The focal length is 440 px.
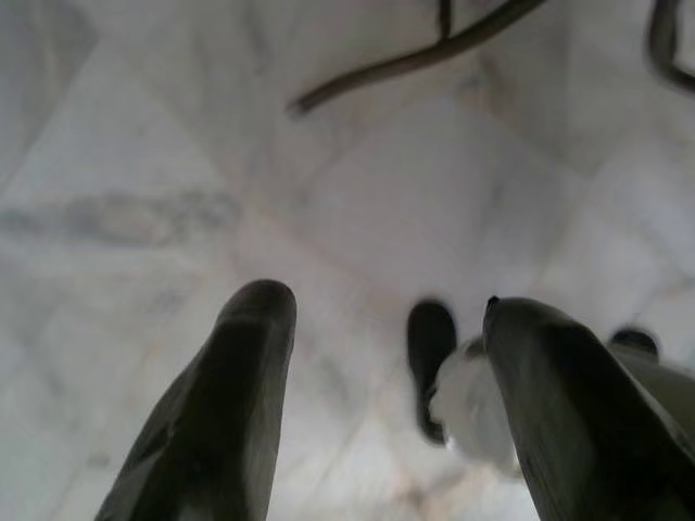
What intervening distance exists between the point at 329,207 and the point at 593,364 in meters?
0.567

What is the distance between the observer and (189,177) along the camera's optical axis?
63.2cm

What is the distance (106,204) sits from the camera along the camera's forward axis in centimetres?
63.6

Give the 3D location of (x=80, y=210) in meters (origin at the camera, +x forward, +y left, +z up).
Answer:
(0.638, 0.391, 0.072)

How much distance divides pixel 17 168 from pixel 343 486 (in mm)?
658

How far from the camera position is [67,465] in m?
0.629

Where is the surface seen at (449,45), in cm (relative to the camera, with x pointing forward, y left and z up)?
(60.9, -13.5, 29.6)

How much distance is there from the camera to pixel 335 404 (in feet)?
2.050

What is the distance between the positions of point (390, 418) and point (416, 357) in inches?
3.87

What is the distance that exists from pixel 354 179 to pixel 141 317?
36.1cm

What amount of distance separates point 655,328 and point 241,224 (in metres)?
0.603

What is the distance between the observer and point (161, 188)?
634 mm

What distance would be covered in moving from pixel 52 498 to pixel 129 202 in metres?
0.436

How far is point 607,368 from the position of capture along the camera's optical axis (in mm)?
68

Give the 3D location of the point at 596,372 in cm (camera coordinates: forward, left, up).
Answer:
(6.7, -3.7, -1.7)

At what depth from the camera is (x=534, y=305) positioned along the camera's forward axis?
9.0 centimetres

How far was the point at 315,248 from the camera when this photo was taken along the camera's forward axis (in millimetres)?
625

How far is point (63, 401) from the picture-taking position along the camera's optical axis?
63.1 centimetres
